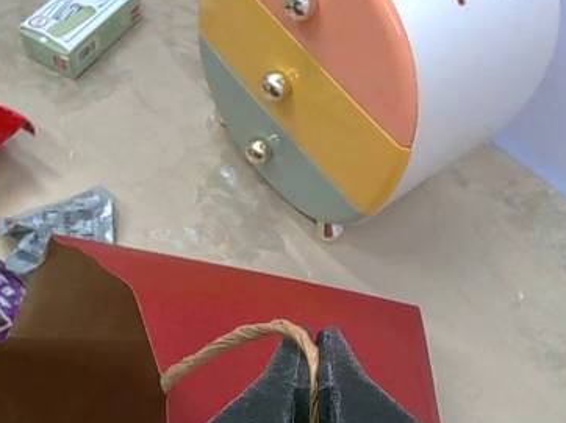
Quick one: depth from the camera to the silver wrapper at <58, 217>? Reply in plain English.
The camera is separated from the silver wrapper at <58, 217> by 482 millimetres.

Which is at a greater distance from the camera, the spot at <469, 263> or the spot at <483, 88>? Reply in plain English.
Of the spot at <469, 263> and the spot at <483, 88>, the one with the larger depth is the spot at <469, 263>.

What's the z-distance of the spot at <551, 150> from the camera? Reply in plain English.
The spot at <551, 150> is at a depth of 645 millimetres.

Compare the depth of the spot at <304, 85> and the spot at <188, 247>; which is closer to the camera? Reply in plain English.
Depth-wise, of the spot at <304, 85> and the spot at <188, 247>, the nearer is the spot at <304, 85>.

